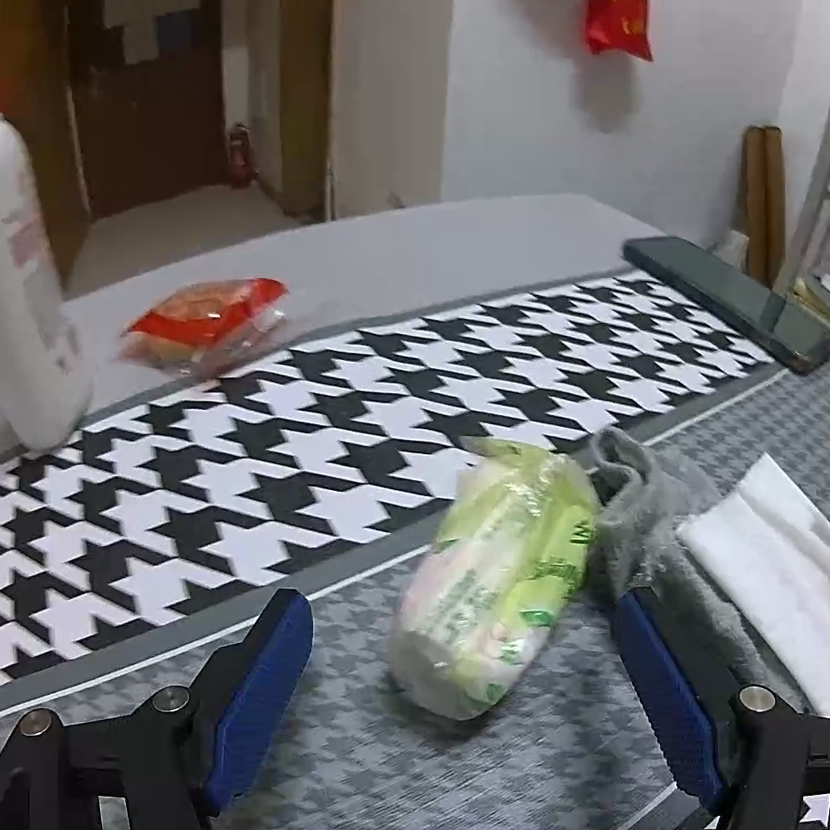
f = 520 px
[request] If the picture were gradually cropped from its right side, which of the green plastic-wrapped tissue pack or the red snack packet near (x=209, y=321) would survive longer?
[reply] the red snack packet
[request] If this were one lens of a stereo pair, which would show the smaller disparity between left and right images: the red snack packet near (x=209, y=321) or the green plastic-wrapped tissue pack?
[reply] the red snack packet
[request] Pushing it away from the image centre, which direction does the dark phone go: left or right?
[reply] right
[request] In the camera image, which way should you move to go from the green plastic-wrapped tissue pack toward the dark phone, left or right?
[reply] right
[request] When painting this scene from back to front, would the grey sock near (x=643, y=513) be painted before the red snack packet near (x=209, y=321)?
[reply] no
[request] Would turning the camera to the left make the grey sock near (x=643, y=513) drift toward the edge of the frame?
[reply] yes
